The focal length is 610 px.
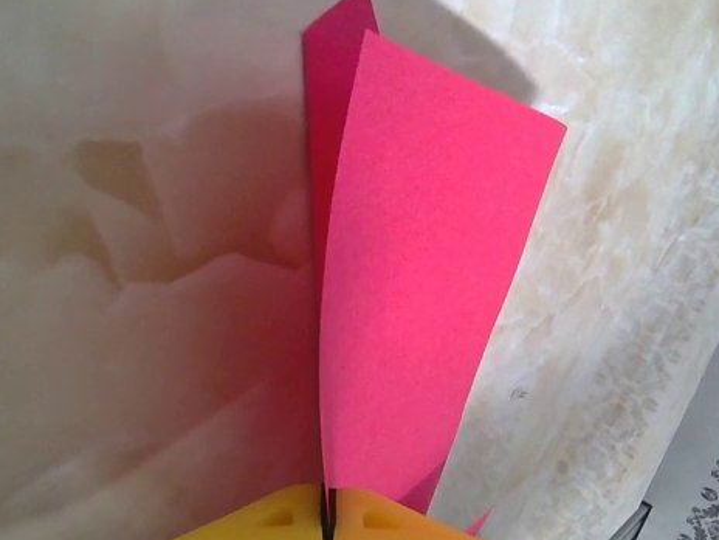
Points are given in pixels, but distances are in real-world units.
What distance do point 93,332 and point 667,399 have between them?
0.486 meters

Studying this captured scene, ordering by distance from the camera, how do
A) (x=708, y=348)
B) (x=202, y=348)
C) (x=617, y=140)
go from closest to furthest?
(x=202, y=348), (x=617, y=140), (x=708, y=348)

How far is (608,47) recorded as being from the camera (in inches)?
6.70

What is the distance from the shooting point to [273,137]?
0.312 ft

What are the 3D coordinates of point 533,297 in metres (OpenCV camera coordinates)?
(0.055, 0.009, 0.198)

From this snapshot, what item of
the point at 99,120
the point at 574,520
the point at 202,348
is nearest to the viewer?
the point at 99,120

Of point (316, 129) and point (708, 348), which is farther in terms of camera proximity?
point (708, 348)

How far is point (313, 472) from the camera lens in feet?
0.458

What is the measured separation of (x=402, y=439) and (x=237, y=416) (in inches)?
2.53

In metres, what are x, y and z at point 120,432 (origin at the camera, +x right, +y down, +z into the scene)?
(-0.038, 0.026, 0.093)

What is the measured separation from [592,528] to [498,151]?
0.408 m

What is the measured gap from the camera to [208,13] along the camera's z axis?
80mm

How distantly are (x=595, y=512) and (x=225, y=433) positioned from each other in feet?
1.326

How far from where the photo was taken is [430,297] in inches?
5.78

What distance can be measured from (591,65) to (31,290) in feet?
0.490

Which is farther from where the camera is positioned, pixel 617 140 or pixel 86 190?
pixel 617 140

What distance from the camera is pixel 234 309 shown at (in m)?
0.102

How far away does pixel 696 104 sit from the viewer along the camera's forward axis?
9.70 inches

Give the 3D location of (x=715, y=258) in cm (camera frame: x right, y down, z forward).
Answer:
(22.3, -0.7, 39.5)

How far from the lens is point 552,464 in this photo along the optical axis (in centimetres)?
29.7

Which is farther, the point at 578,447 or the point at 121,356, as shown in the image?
the point at 578,447

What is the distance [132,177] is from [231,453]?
0.196ft

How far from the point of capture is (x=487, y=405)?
204 mm
